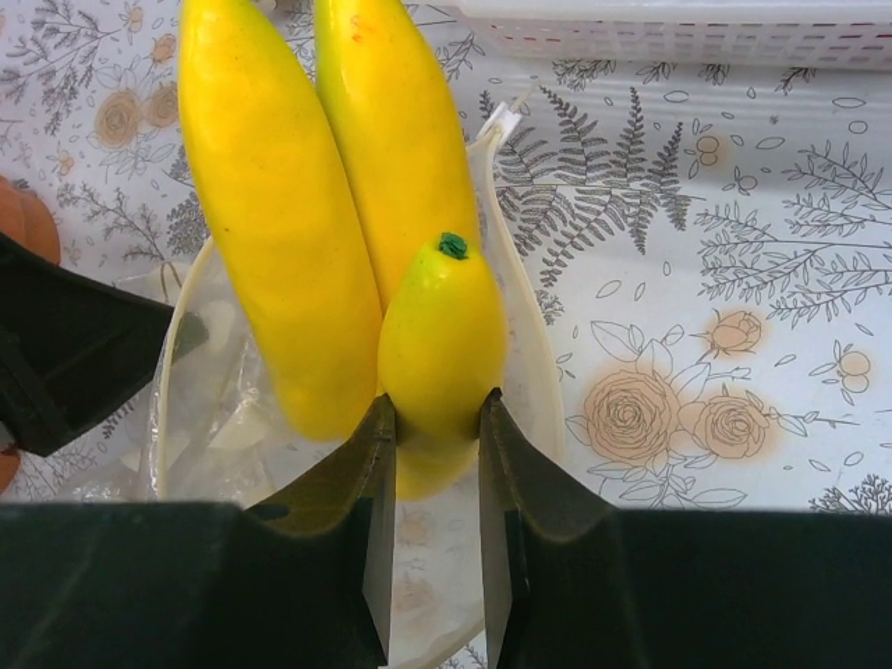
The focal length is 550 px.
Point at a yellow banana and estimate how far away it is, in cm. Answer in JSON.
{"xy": [261, 149], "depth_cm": 11.1}
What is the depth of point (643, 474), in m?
0.239
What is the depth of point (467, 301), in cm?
11.7
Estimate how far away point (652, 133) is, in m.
0.248
